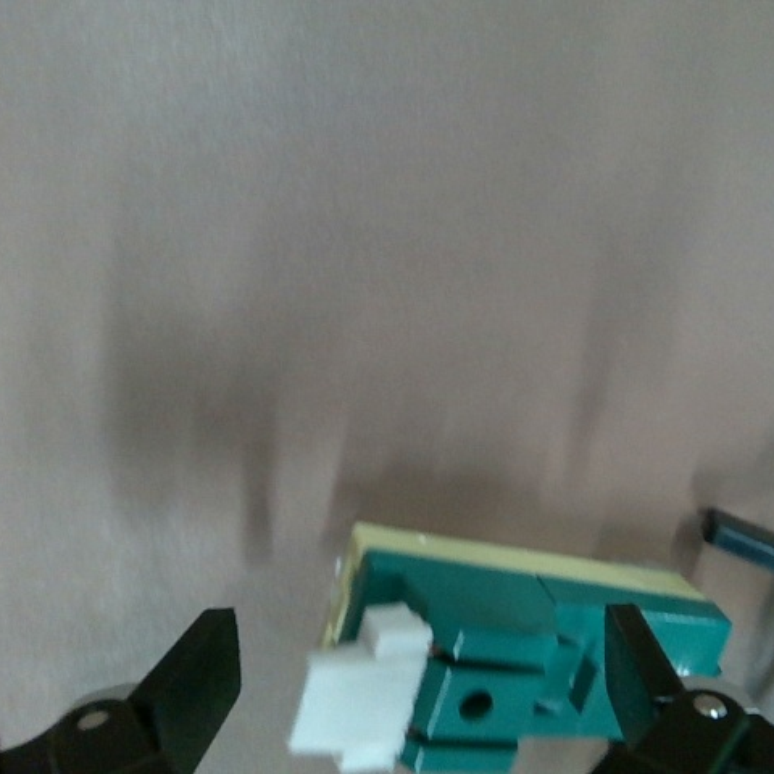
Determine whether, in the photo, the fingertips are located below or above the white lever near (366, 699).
above
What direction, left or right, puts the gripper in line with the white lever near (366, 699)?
left
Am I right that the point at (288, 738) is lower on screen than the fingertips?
yes
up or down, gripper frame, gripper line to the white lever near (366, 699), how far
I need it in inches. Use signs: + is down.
0.3
